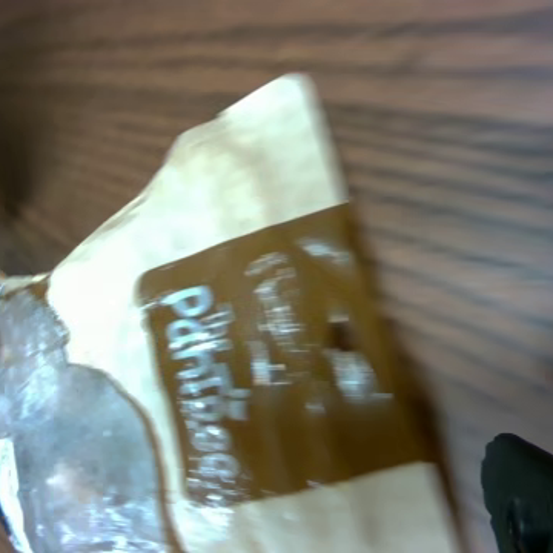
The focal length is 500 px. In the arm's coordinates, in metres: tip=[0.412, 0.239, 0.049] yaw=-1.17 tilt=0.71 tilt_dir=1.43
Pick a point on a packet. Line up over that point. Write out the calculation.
Packet: at (183, 390)
Spot straight below the gripper: (346, 396)
Gap right in the picture ≈ -0.044 m
Gap up in the picture ≈ -0.003 m
Picture right, in the arm's axes = (cos(yaw), sin(yaw)) = (cos(-1.17), sin(-1.17)) = (0.390, -0.921)
Picture up, in the arm's axes = (-sin(yaw), cos(yaw)) = (0.921, 0.390)
Move = gap right · picture right + gap up · picture up = -0.044 · (0.390, -0.921) + (-0.003) · (0.921, 0.390) = (-0.020, 0.039) m
Goal = tip + move = (0.412, 0.239) + (-0.020, 0.039) = (0.392, 0.278) m
Length of the move = √((-0.020)² + 0.039²) = 0.044 m
Lined up to begin with (within 0.02 m)? 0.044 ≥ 0.02, so no
